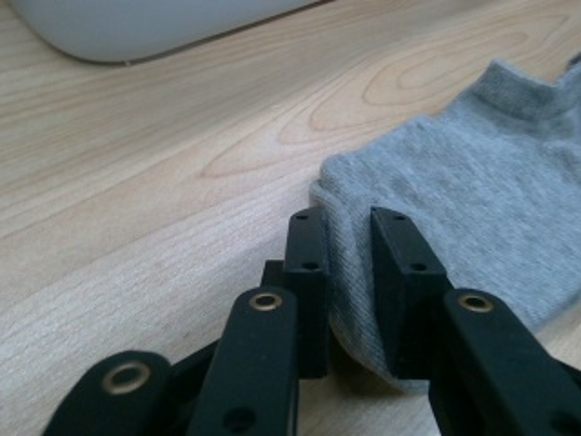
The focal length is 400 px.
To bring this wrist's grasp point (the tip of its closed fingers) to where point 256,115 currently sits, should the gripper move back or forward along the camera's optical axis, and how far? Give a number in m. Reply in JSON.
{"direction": "forward", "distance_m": 0.035}

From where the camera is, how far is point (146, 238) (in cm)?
11.5

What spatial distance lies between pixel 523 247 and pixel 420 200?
3.3 cm

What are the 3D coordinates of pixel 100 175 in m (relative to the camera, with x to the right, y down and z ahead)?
(-0.058, -0.013, 0.124)

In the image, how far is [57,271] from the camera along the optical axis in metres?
0.106

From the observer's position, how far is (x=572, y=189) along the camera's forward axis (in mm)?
135

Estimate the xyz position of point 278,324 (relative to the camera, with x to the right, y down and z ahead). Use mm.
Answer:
(-2, 17, 64)

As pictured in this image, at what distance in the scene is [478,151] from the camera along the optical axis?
13.5 cm

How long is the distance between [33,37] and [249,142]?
9.3 centimetres

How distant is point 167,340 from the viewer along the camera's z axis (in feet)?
0.330

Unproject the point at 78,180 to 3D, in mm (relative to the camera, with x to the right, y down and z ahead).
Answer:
(-64, -11, 122)

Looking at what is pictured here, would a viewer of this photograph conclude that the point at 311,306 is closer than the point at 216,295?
Yes

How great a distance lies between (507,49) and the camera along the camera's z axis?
0.661 ft

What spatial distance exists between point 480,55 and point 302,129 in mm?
114

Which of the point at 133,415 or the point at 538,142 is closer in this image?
the point at 133,415

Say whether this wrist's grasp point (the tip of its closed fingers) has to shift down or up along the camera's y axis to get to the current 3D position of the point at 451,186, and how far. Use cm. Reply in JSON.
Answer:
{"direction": "up", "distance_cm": 1.8}

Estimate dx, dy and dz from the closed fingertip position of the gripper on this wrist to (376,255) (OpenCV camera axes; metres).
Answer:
(0.005, 0.001, -0.022)

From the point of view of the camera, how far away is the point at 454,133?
139 mm

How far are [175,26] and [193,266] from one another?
96mm

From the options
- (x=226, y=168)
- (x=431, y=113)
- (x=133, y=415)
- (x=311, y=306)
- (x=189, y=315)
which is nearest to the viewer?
(x=133, y=415)

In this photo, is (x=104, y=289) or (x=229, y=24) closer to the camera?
(x=104, y=289)

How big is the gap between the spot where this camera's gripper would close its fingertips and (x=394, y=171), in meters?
0.030

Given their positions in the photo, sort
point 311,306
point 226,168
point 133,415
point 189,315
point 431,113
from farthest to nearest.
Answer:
point 431,113 > point 226,168 > point 189,315 > point 311,306 > point 133,415

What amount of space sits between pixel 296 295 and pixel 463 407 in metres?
0.033

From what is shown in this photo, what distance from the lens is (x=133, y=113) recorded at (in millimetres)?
140

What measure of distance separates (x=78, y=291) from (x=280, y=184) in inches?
2.60

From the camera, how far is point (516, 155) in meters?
0.139
